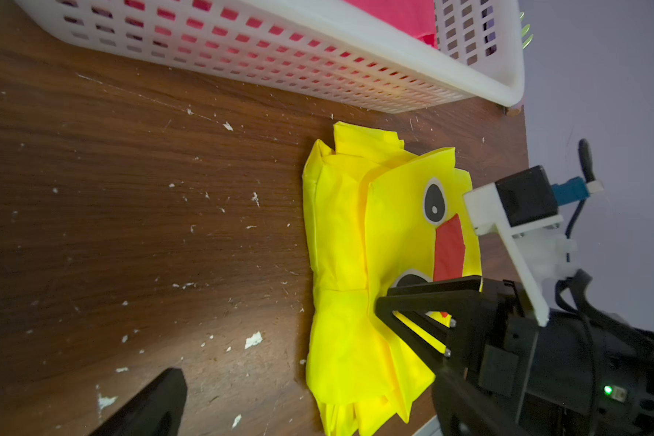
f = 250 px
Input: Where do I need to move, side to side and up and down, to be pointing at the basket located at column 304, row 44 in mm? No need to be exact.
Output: 3 mm to the left and 110 mm up.
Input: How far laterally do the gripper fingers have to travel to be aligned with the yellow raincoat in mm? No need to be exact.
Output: 65 mm to the right.
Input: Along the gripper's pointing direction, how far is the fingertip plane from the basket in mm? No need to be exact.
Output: 86 mm.
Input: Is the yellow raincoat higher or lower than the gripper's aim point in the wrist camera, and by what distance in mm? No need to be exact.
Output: 12 mm up.
